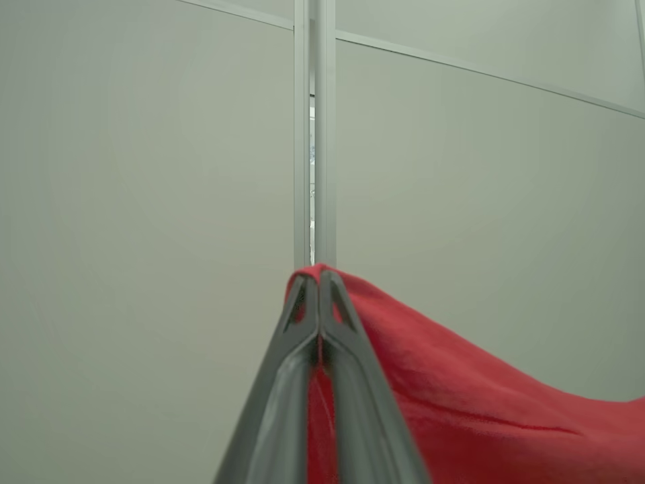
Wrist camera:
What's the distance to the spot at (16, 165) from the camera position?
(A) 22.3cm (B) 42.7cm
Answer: B
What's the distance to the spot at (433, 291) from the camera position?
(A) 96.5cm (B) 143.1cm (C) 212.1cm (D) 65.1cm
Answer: D
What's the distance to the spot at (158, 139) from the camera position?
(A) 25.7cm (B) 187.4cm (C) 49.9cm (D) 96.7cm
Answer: C
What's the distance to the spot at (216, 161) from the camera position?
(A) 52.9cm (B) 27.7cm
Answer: A
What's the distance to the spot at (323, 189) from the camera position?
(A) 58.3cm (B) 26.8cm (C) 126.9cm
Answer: A
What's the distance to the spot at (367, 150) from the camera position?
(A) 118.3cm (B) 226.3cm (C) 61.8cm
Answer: C
